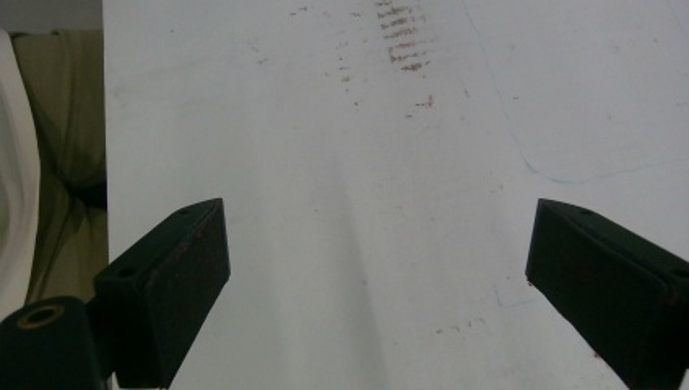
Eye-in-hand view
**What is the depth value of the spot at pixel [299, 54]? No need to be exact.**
about 11 inches

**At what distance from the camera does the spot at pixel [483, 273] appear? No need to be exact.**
about 9 inches

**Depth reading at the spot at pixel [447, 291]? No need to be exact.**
about 9 inches

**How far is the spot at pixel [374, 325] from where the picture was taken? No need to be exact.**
about 9 inches

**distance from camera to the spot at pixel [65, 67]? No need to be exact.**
about 14 inches

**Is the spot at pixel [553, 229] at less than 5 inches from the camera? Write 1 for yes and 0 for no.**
1

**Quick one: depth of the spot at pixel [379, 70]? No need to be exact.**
about 11 inches

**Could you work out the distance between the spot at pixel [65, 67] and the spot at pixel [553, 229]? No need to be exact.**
about 18 inches

